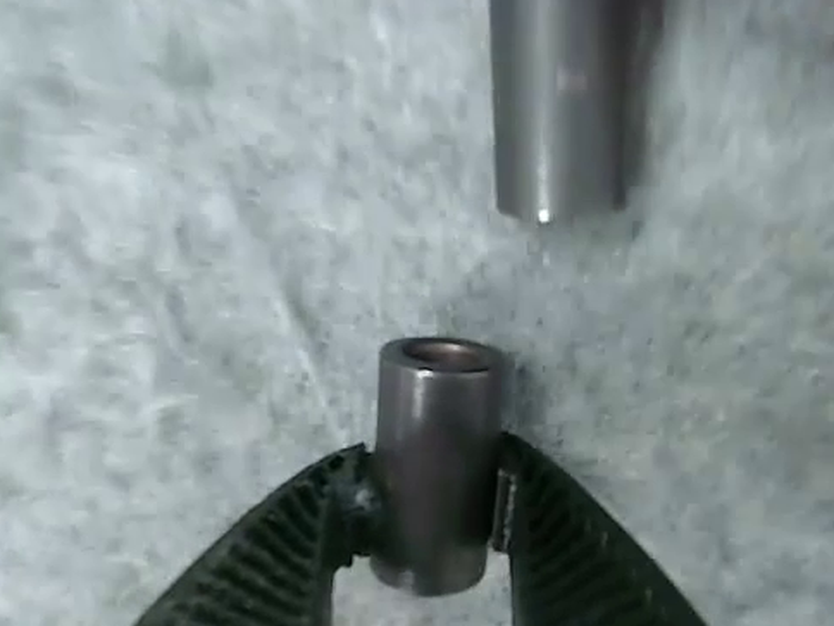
What's the actual width across the dark sleeve?
1.9 cm

How far back from the lens is the dark sleeve?
A) 24.1 cm
B) 104.7 cm
C) 11.6 cm
D) 50.2 cm
C)

The length of the dark sleeve is what?
A) 22.1 cm
B) 4.0 cm
C) 12.5 cm
D) 7.1 cm
B)

